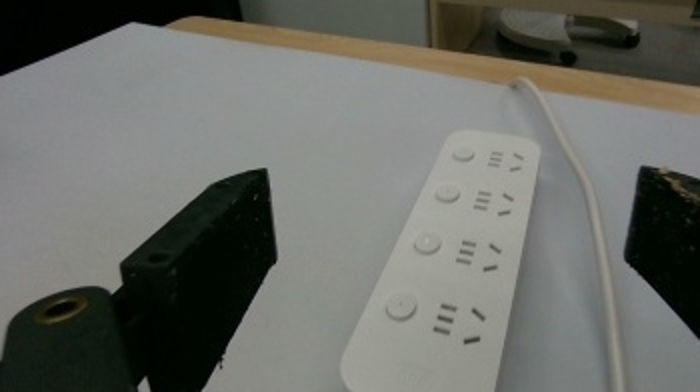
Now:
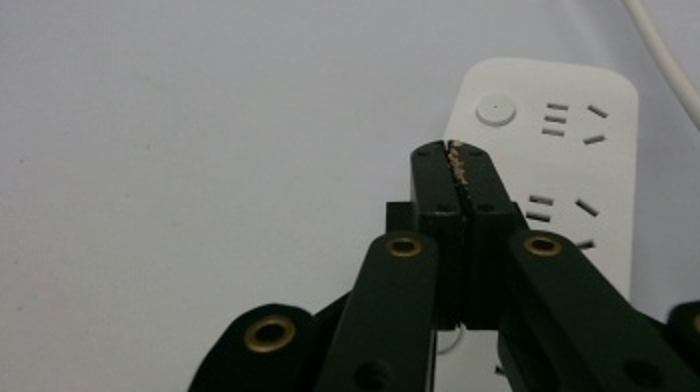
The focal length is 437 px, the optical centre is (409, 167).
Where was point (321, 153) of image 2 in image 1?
[356, 181]
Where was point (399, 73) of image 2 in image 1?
[405, 141]
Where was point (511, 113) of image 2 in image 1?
[471, 155]
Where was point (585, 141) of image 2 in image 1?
[510, 169]
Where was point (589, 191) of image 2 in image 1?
[510, 190]
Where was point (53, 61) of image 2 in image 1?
[167, 122]
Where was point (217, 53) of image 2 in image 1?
[284, 124]
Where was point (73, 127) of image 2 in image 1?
[186, 160]
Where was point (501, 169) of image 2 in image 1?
[465, 179]
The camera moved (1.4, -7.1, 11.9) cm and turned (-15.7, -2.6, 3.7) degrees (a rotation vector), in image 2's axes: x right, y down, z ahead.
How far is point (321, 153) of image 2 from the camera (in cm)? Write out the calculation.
Same point in image 1: (356, 181)
Lens distortion: small
Corrected for the turn = (356, 181) rotated by (15.7, 2.6, -3.7) degrees = (372, 62)
Parallax in y = 62 - 153 = -91 px
Pixels from centre = 62 - 167 = -105 px
Depth = (focal length * move down - pixels from centre * move ahead) / parallax = (437 * (-7.1) - (-105) * 11.9) / (-91) = (-3102.7 - (-1249.5)) / (-91) = -1853.2 / (-91) = 20.4 cm
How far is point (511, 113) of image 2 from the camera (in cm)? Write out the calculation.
Same point in image 1: (471, 155)
Lens distortion: small
Corrected for the turn = (471, 155) rotated by (15.7, 2.6, -3.7) degrees = (490, 26)
Parallax in y = 26 - 113 = -87 px
Pixels from centre = 26 - 167 = -141 px
Depth = (focal length * move down - pixels from centre * move ahead) / parallax = (437 * (-7.1) - (-141) * 11.9) / (-87) = (-3102.7 - (-1677.9)) / (-87) = -1424.8 / (-87) = 16.4 cm
